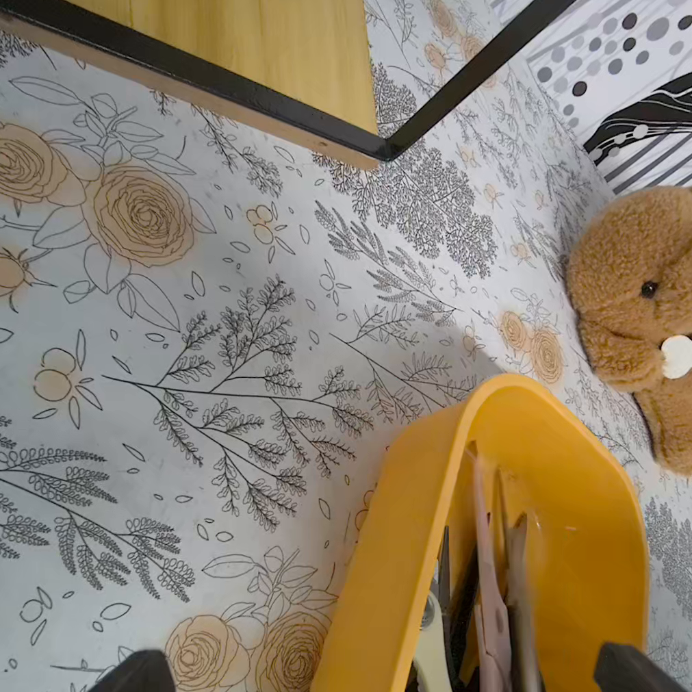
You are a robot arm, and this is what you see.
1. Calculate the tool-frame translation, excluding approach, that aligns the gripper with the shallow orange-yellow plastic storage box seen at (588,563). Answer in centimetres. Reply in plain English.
In the gripper frame, pointing the fingers straight at the shallow orange-yellow plastic storage box seen at (588,563) calls for a shift of 12.7 cm right and 11.5 cm down.
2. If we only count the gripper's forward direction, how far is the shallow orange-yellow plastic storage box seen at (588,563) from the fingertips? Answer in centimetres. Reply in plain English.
The forward offset of the shallow orange-yellow plastic storage box from the gripper's fingertips along the approach axis is 14.3 cm.
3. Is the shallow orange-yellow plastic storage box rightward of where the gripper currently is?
yes
